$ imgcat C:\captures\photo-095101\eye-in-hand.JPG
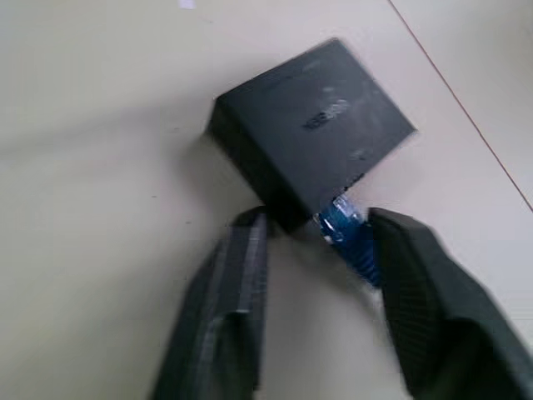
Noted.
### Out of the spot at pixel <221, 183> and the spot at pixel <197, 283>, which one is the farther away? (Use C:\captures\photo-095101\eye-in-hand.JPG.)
The spot at pixel <221, 183>

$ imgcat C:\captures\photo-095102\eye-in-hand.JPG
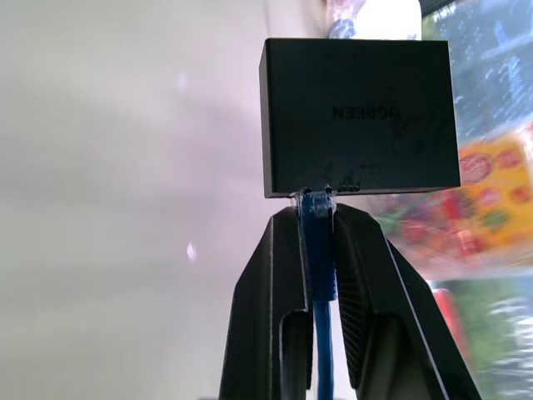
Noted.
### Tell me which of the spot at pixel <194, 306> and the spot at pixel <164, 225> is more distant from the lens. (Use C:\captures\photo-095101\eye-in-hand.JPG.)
The spot at pixel <164, 225>

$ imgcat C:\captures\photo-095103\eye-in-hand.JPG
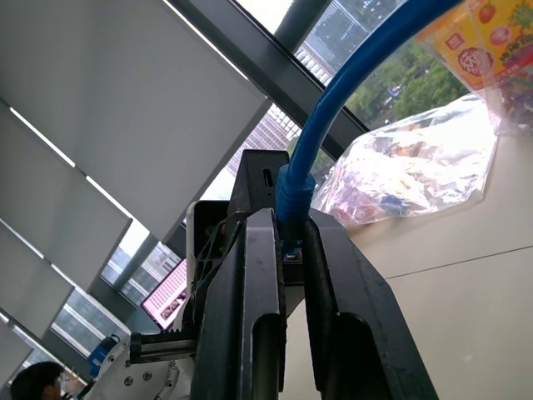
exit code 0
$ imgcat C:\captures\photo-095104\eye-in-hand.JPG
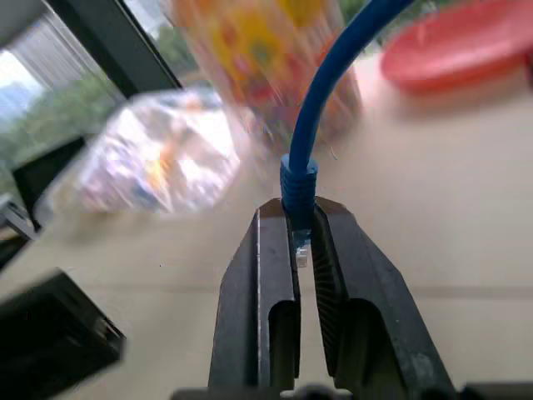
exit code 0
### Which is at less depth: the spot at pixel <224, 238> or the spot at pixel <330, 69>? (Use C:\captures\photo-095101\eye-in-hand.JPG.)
The spot at pixel <224, 238>

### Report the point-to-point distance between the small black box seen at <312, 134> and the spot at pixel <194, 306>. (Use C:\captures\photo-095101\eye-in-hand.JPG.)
~6.0 cm

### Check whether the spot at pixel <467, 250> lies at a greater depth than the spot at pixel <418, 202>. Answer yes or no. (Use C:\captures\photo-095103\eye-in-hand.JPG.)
No

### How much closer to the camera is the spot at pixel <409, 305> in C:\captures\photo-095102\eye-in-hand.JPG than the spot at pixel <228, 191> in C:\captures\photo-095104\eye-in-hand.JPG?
32.9 cm

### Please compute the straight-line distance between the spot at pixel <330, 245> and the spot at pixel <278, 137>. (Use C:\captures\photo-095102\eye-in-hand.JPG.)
~3.3 cm

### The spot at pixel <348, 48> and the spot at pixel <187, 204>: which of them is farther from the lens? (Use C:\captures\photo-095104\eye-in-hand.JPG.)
The spot at pixel <187, 204>

